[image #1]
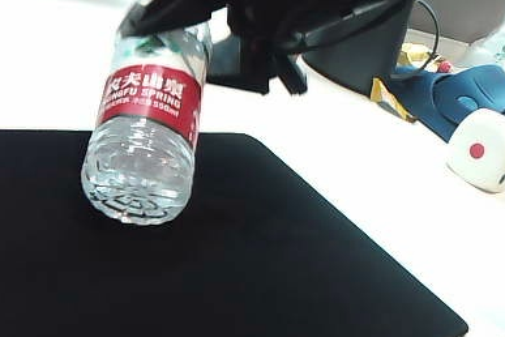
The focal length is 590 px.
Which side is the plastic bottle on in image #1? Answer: left
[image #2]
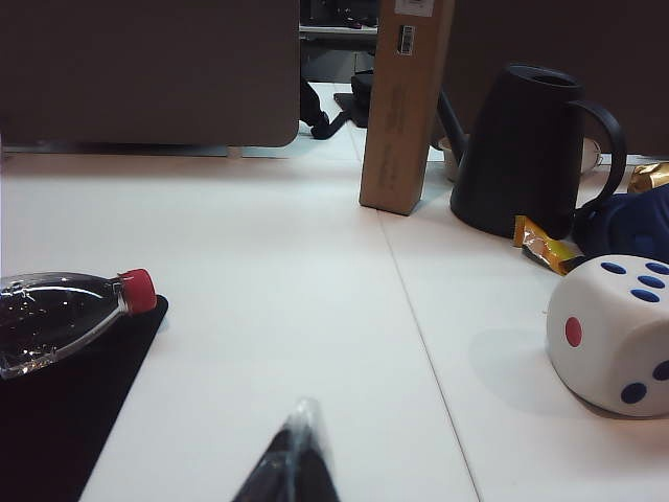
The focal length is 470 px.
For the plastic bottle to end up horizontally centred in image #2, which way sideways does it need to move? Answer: right
